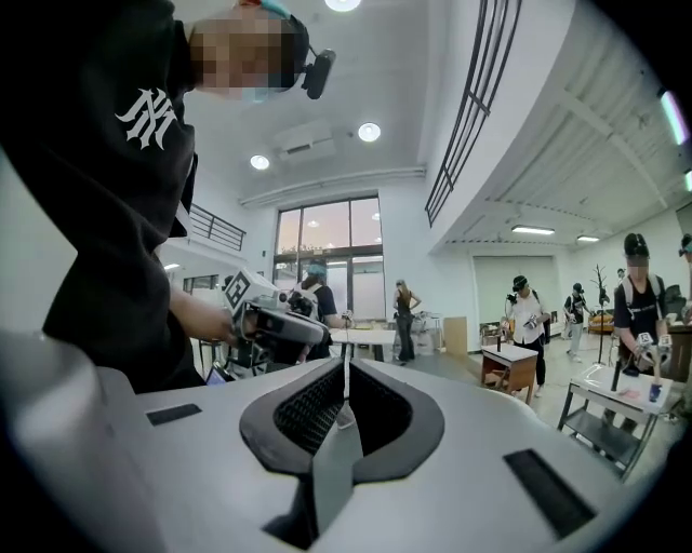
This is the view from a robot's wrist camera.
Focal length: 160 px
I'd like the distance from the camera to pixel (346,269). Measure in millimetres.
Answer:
Approximately 4668 millimetres.
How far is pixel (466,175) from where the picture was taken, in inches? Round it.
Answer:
Its depth is about 71 inches.
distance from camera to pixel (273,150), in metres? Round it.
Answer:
3.77 metres or so.
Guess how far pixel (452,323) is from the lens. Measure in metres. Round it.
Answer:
Estimated at 3.62 metres.
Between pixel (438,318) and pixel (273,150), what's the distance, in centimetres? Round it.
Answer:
That's roughly 627 centimetres.
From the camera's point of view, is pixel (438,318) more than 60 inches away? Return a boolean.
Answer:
true
